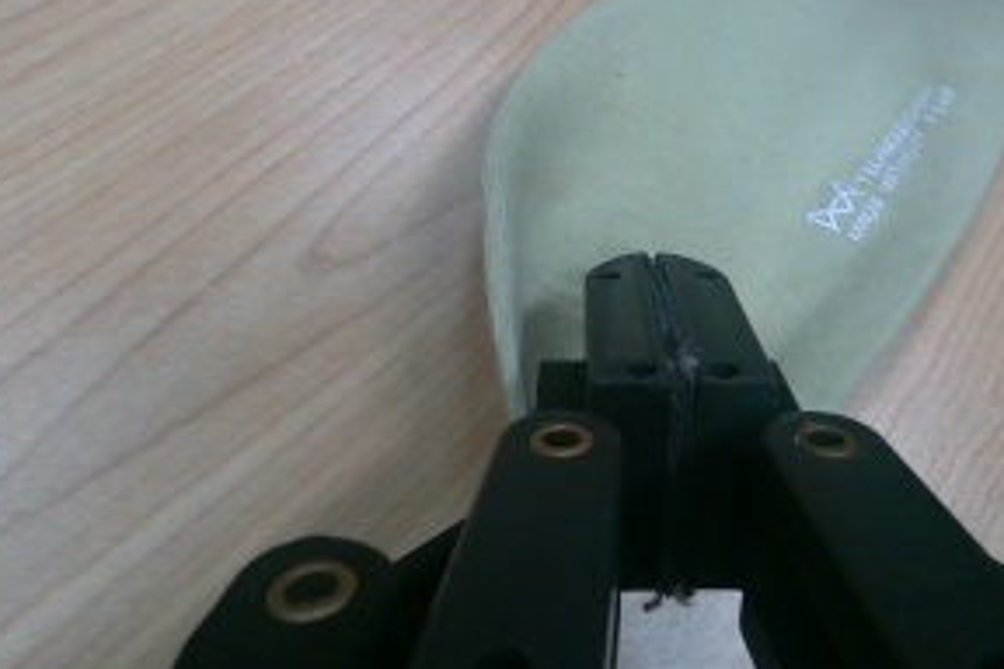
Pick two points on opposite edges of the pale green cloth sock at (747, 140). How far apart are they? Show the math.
Physical size ≈ 7.8 cm
Endpoints: (578, 19), (932, 273)
Apparent size = sqrt((932 - 578)^2 + (273 - 19)^2) = 436 px
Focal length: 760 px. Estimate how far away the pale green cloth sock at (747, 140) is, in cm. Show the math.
Distance = focal length * physical size / apparent size = 760 * 7.8 / 436 = 13.6 cm
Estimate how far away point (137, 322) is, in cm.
9.7
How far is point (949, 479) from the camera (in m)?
0.119
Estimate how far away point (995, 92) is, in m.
0.156
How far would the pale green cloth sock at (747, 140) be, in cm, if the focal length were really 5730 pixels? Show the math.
Distance = focal length * physical size / apparent size = 5730 * 7.8 / 436 = 102.5 cm
